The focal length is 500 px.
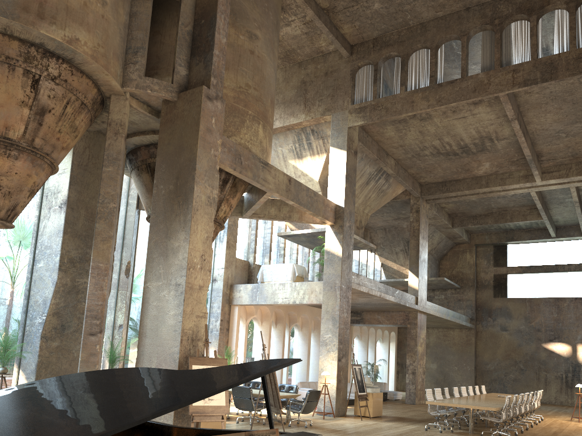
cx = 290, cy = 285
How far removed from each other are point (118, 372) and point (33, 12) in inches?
299

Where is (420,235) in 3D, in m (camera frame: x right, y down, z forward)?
(5.55, -2.13, 21.43)

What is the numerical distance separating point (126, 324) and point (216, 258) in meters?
4.42

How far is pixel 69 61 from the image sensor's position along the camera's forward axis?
8.41 meters

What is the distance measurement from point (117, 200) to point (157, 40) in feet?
15.1

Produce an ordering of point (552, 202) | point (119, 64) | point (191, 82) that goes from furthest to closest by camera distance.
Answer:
point (552, 202)
point (191, 82)
point (119, 64)

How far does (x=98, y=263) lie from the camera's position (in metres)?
8.99

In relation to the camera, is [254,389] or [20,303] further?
[20,303]

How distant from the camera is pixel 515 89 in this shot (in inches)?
506

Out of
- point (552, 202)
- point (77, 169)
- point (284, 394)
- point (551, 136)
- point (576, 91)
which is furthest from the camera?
point (552, 202)

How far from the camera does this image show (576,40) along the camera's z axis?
1224 cm

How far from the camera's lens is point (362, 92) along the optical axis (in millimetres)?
15755

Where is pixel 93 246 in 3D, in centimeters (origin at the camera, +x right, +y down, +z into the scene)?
(-356, -70, 901)

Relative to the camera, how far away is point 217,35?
9.56 metres

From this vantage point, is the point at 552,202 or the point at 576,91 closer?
the point at 576,91

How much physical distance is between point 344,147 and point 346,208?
1.94 meters

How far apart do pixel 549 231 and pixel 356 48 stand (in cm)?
1584

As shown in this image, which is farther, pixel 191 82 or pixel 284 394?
pixel 284 394

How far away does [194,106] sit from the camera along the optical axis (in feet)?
30.3

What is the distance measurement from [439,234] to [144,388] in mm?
26820

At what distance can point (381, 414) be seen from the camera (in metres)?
15.1

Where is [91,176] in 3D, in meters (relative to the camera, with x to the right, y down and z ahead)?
(-4.47, -2.43, 11.17)

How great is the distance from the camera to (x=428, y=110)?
50.3ft
